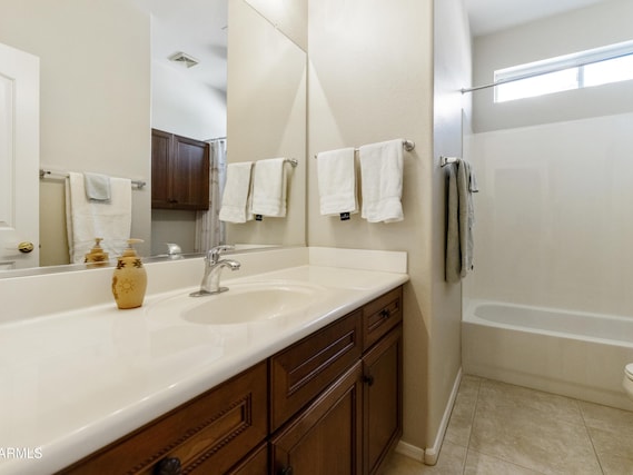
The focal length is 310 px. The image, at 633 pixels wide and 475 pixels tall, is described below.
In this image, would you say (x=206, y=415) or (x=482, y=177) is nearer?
(x=206, y=415)

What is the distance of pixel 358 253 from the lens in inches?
60.6

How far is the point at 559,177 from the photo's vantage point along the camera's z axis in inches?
96.3

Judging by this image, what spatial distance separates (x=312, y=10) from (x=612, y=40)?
7.45 ft

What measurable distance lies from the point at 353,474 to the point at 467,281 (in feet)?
6.35

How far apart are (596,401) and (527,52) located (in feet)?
8.42

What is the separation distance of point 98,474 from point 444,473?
1426mm

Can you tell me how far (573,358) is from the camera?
187 centimetres

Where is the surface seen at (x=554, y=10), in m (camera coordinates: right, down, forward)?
(1.81, -1.73, 2.39)

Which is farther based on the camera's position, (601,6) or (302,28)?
(601,6)

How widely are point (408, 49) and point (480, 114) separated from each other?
1.67 m

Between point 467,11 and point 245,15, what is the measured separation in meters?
1.89

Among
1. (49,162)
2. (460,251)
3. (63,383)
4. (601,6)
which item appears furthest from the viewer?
(601,6)

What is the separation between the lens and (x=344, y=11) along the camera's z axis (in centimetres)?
161

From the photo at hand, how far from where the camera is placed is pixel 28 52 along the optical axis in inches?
31.0

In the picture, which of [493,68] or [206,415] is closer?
[206,415]

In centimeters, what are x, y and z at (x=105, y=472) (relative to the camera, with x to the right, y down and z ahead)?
(-26, 28, 38)

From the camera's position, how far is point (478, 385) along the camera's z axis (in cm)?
203

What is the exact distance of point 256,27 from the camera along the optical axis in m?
1.50

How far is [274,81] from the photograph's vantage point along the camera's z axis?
5.33 feet

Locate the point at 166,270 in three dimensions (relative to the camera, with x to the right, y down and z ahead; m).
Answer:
(-0.51, 0.11, 1.06)

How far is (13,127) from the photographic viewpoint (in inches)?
29.9

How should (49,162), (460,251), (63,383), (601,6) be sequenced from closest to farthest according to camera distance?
(63,383)
(49,162)
(460,251)
(601,6)
